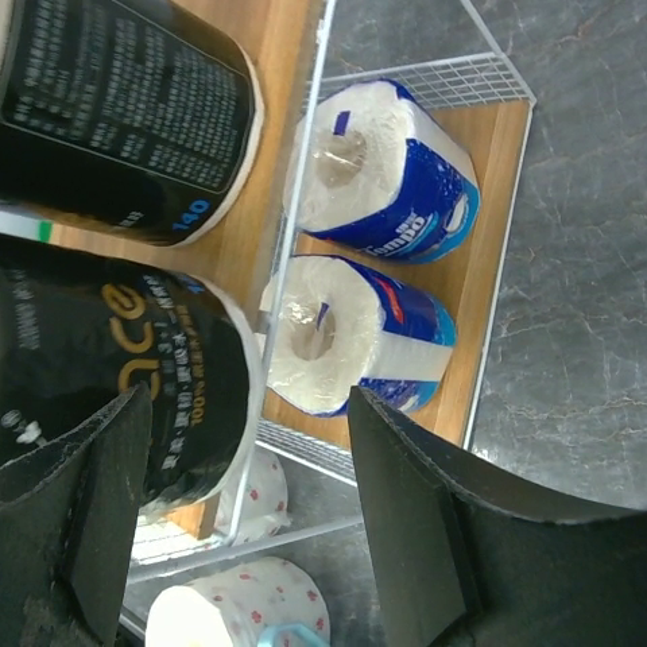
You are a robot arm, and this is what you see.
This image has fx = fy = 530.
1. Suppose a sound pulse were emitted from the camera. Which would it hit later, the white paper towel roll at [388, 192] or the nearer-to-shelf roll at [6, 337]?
The white paper towel roll
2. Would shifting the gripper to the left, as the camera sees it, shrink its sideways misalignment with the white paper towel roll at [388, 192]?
No
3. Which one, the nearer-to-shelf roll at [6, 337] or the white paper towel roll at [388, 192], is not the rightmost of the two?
The nearer-to-shelf roll
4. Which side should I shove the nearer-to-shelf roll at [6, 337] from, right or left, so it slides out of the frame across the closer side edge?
Right
